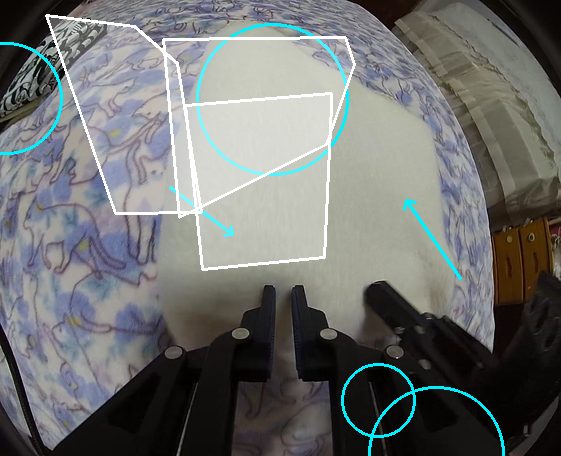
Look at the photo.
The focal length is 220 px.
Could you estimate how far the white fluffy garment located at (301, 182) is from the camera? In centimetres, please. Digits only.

15.8

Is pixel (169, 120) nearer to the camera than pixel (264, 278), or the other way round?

pixel (264, 278)

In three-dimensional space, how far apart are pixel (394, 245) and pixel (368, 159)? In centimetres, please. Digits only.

8.5

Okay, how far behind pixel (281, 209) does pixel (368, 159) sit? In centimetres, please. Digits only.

3.5

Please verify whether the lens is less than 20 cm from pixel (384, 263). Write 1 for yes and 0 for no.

1

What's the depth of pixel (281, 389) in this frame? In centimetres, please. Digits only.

16.0

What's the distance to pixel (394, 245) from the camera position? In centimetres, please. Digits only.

17.0

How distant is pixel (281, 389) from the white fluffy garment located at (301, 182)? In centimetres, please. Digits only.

17.8

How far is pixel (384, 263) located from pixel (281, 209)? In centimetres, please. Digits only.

9.6

